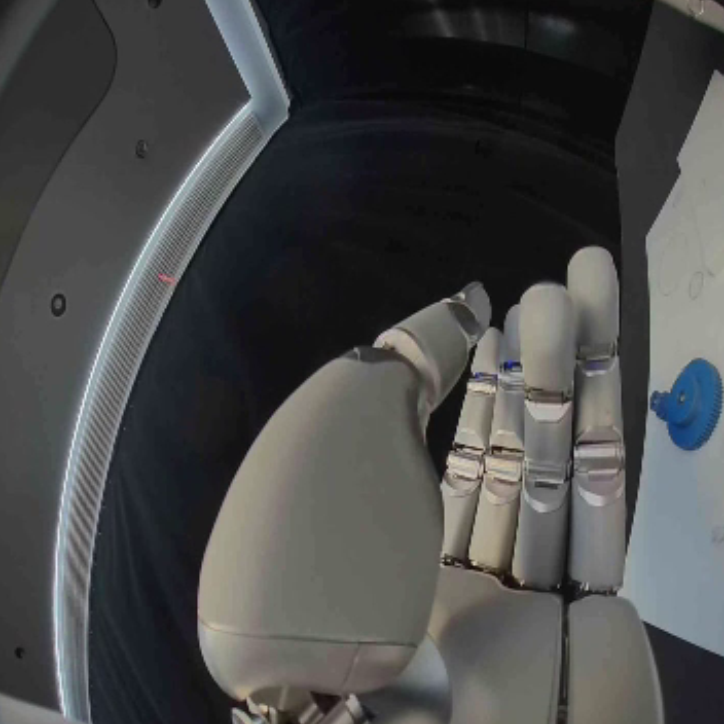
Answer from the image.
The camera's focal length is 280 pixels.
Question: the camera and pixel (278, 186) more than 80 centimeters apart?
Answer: yes

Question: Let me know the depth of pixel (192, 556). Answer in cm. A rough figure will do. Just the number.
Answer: 76

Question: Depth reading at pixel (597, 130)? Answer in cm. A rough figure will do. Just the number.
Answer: 77

